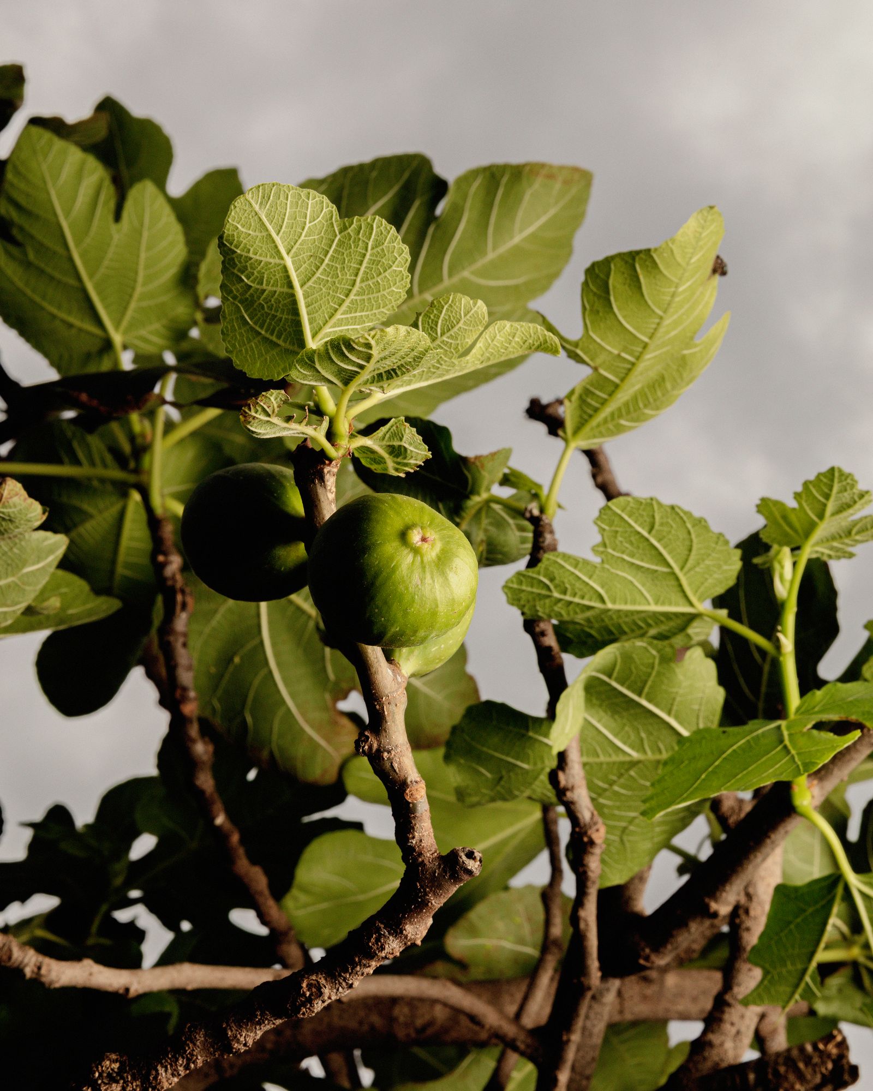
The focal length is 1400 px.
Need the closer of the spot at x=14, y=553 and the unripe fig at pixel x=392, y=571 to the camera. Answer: the unripe fig at pixel x=392, y=571
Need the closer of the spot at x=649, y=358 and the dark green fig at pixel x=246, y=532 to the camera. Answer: the dark green fig at pixel x=246, y=532
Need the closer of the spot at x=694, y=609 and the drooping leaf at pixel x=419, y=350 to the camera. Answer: the drooping leaf at pixel x=419, y=350
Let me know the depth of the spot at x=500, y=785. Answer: 22.0 inches
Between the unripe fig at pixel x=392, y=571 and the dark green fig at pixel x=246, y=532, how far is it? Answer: 2.4 inches
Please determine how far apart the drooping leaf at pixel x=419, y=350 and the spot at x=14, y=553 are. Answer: 8.9 inches
